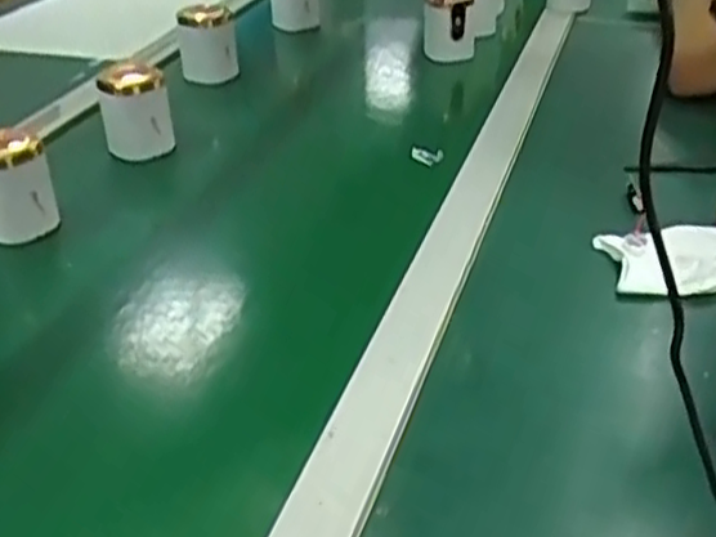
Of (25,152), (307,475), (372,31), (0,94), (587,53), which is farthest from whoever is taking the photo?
(372,31)

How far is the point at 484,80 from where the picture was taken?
3.418 feet

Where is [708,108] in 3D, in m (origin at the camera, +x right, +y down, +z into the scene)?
(0.367, -0.168, 0.962)

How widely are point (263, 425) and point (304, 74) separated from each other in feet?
1.467

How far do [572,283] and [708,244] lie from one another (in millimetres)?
127

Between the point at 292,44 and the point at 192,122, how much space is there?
21.1cm

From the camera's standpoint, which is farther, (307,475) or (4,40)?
(4,40)

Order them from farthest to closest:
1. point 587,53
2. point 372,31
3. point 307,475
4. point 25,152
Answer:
point 372,31 → point 587,53 → point 25,152 → point 307,475

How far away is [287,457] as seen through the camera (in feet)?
3.411

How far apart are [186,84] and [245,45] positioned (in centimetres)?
12.9

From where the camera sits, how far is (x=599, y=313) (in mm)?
627

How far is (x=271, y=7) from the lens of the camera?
3.784ft

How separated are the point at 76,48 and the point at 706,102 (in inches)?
28.85

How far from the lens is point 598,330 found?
62.0cm

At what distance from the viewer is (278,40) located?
1172 mm

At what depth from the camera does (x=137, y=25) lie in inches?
46.97

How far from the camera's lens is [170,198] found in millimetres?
899

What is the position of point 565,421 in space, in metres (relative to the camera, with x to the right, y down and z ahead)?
(0.125, 0.092, 0.556)

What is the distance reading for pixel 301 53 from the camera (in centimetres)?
120.0

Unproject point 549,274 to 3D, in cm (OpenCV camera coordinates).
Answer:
(13.1, 0.4, 63.7)

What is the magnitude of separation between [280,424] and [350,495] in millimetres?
563

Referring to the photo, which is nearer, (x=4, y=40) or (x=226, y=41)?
(x=226, y=41)

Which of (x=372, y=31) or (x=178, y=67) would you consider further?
(x=372, y=31)
